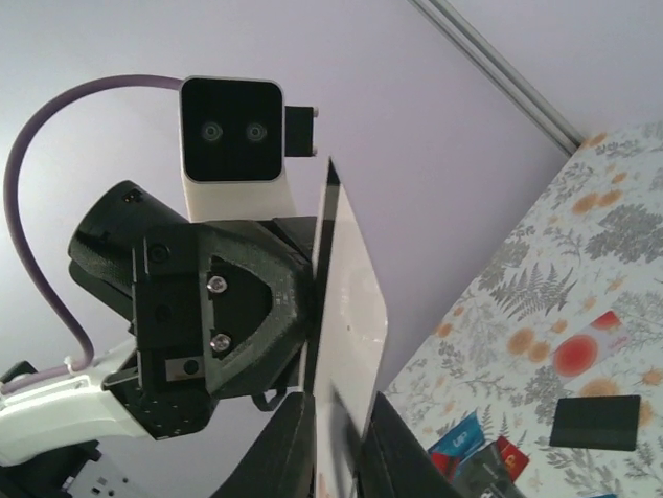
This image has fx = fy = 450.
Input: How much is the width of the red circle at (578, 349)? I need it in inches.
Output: 2.1 inches
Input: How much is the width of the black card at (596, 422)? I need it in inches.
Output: 1.9 inches
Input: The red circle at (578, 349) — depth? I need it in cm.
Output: 49.3 centimeters
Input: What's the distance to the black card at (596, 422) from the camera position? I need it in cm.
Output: 42.0 centimeters
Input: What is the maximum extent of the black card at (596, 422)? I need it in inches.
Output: 3.0 inches
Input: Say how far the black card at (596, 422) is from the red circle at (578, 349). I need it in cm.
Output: 9.2 centimeters
